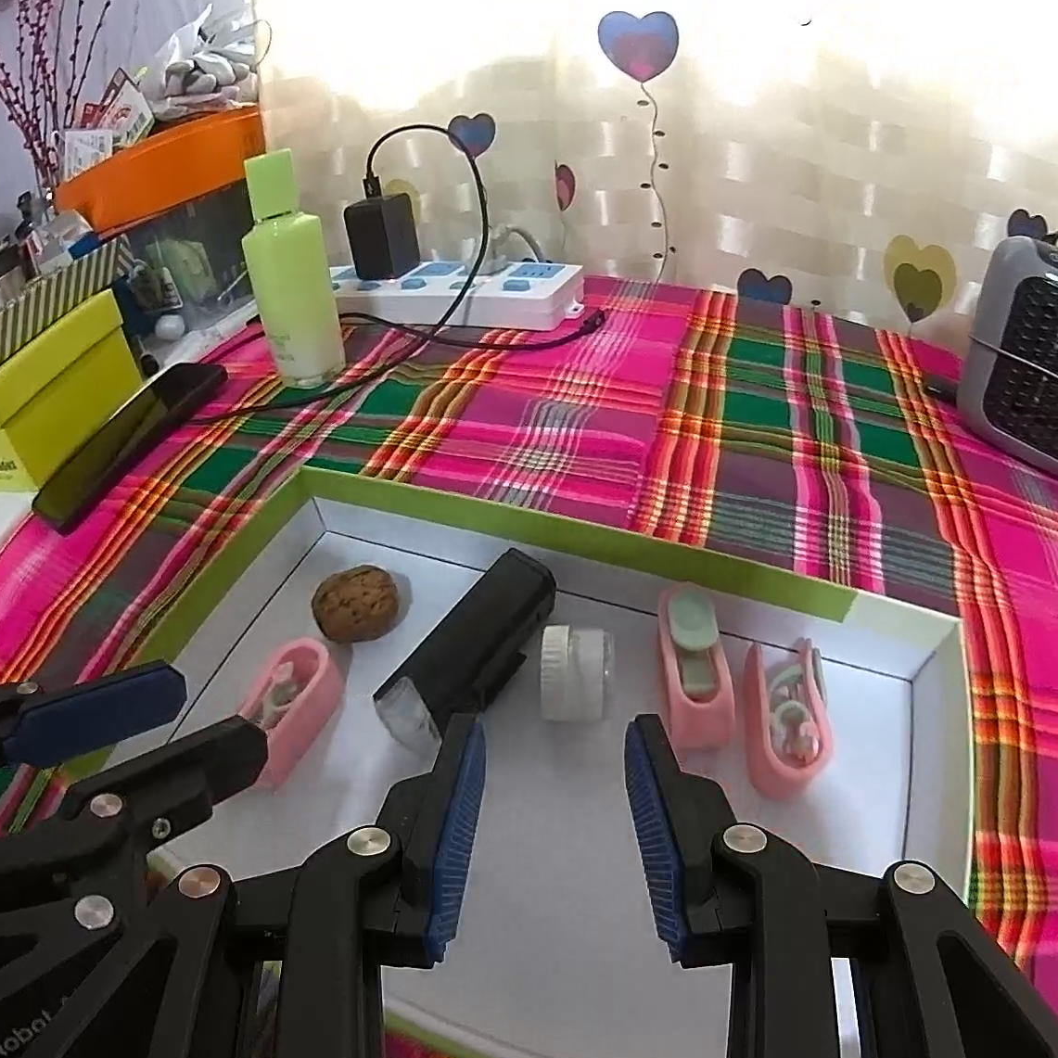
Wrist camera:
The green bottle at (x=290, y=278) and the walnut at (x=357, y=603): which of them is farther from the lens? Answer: The green bottle, it's more distant.
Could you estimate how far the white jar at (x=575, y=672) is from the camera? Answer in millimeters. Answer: Looks like 151 mm.
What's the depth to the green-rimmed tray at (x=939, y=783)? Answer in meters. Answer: The green-rimmed tray at (x=939, y=783) sits about 0.125 m away.
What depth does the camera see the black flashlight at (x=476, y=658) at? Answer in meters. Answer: That's 0.157 m.
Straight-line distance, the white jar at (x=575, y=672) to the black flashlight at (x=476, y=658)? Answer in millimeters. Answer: About 28 mm, straight-line.
